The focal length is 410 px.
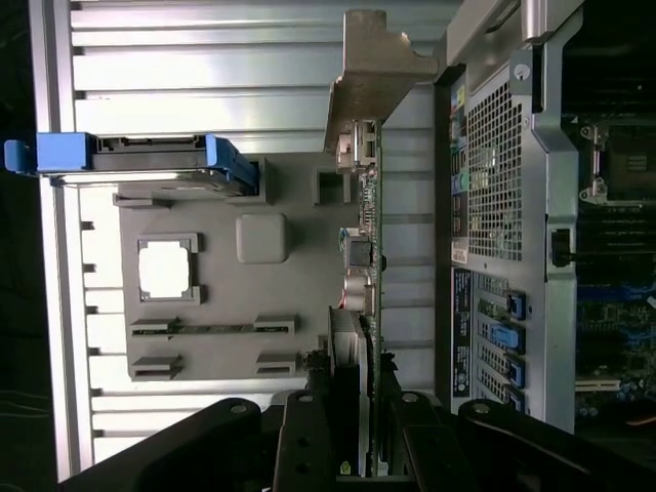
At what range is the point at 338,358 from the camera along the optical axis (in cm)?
13.4

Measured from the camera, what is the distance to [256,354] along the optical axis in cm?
37.3

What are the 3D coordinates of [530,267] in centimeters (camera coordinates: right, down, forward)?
(11.4, 0.9, 22.5)

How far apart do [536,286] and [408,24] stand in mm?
270

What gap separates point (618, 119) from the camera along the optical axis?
13.84 inches

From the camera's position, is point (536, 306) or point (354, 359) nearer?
point (354, 359)

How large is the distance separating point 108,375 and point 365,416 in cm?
34.7

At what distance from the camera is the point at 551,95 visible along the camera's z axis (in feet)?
0.720

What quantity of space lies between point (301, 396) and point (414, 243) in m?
0.283

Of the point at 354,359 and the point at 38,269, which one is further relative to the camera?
the point at 38,269

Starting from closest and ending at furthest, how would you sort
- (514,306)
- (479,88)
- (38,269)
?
(514,306)
(479,88)
(38,269)

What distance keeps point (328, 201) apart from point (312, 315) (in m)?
0.107

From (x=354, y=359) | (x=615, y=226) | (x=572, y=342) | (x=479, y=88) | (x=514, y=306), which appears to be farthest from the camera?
(x=615, y=226)

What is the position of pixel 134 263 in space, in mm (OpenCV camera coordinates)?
(-175, 12, 365)

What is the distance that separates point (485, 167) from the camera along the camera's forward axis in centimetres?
28.7

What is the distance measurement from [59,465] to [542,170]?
0.483 meters

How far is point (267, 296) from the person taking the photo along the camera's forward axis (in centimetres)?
37.3

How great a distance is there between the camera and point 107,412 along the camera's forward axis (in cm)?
38.7

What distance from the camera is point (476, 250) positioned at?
307 millimetres

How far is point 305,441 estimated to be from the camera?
8.7cm

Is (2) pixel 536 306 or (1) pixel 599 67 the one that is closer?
(2) pixel 536 306

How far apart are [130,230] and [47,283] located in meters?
0.098

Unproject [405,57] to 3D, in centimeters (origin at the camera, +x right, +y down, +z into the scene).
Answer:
(2.1, -5.1, 10.7)
